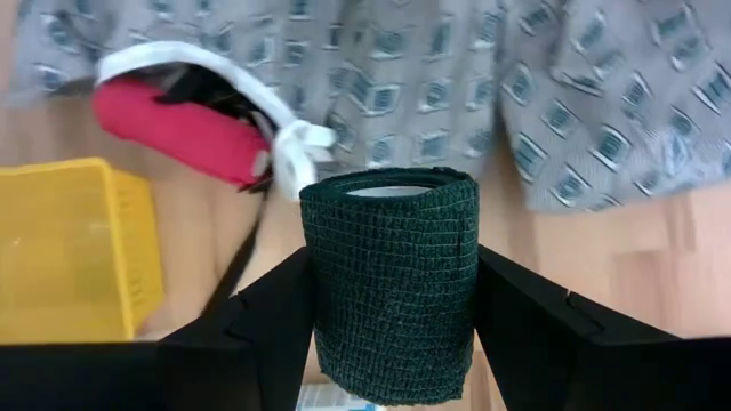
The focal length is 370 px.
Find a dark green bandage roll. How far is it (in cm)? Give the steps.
Position in the image: (390, 280)
Edges: (317, 289), (476, 284)
Size in pixels = sqrt((476 - 317)^2 + (289 - 284)^2) = 159 px
Physical size: about 4.0 cm
Depth = focal length * physical size / size in pixels = 370 * 4.0 / 159 = 9.3 cm
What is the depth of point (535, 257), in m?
0.251
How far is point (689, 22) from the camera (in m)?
0.176
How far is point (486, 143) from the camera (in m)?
0.212
